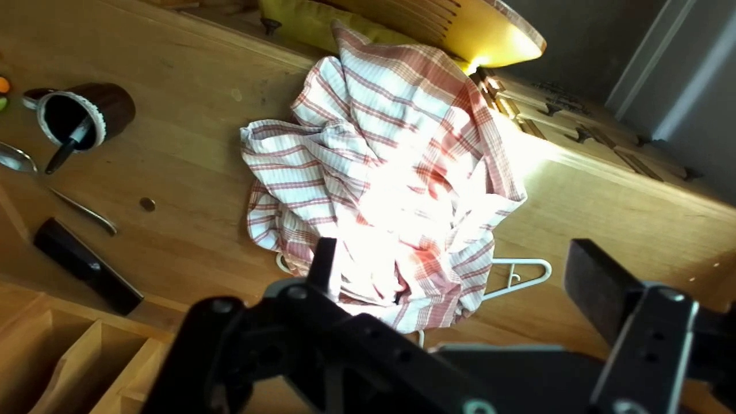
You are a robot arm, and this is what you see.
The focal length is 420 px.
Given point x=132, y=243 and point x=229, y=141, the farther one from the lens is point x=132, y=243.
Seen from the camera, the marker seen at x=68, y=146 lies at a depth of 50.7cm.
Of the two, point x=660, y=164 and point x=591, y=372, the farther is point x=660, y=164.
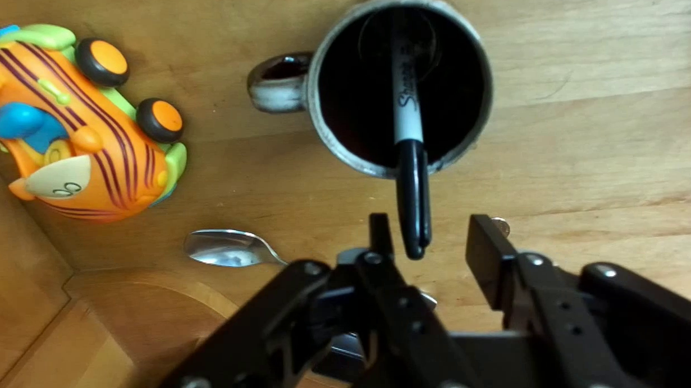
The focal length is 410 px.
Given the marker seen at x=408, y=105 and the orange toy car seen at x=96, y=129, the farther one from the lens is the orange toy car.
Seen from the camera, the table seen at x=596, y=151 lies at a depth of 26.0cm.
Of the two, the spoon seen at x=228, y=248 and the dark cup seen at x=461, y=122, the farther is the spoon.
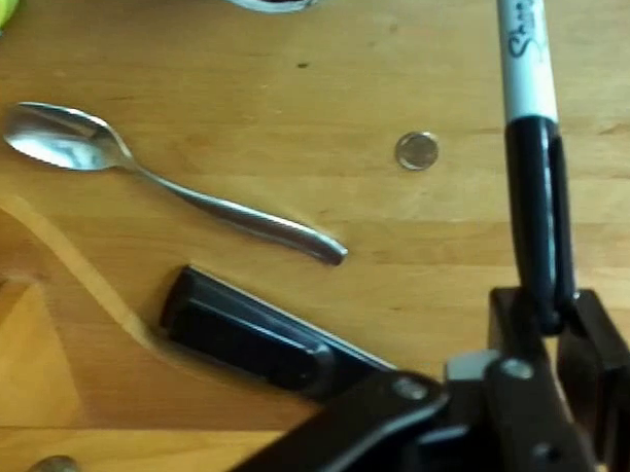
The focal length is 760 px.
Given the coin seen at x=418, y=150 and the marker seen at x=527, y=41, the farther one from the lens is the coin.
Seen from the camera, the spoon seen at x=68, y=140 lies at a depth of 44.5cm.
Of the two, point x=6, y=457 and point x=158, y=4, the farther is point x=158, y=4.
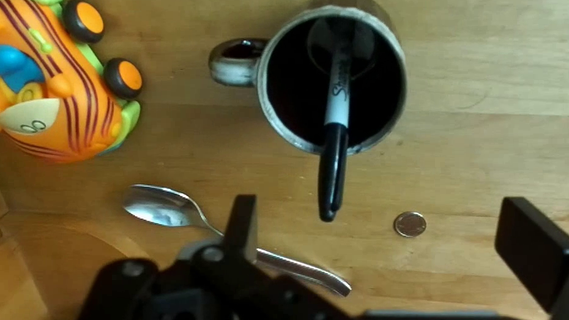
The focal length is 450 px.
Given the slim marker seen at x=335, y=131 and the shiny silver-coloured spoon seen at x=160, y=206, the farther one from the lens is the shiny silver-coloured spoon.
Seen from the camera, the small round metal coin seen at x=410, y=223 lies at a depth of 35.1cm.
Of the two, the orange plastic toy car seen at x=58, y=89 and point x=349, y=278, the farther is point x=349, y=278.
